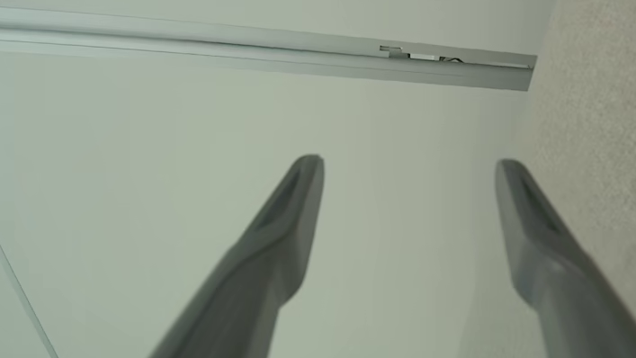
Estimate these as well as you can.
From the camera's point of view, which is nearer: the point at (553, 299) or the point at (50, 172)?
The point at (553, 299).
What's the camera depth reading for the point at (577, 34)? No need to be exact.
268 millimeters.
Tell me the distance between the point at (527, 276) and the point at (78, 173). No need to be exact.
968 millimeters.
